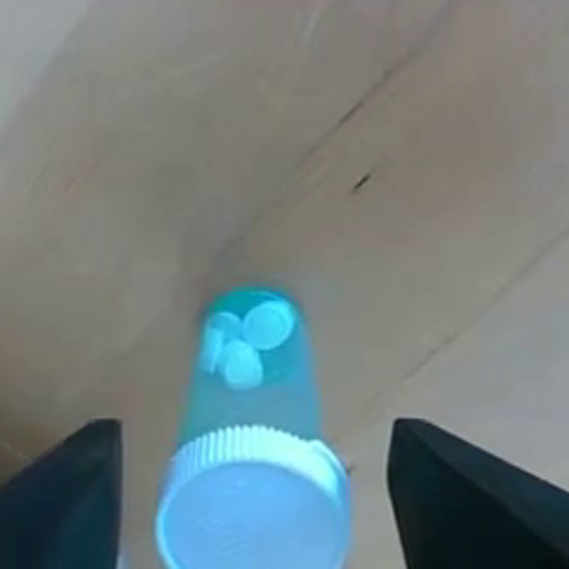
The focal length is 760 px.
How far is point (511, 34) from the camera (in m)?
0.131
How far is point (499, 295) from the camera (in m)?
0.151
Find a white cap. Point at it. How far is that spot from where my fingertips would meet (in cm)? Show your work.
Where the fingertips would meet: pixel (253, 460), depth ≈ 11.0 cm
White cap: pixel (252, 516), depth ≈ 10.2 cm
Forward = object depth - fingertip depth = 10.2 - 11.0 = -0.8 cm
Right of the fingertips ≈ -0.1 cm
Down from the fingertips ≈ 0.6 cm
Straight-line distance = sqrt(forward^2 + right^2 + down^2) = sqrt((-0.8)^2 + (-0.1)^2 + 0.6^2) = 1.0 cm
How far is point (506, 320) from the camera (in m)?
0.153
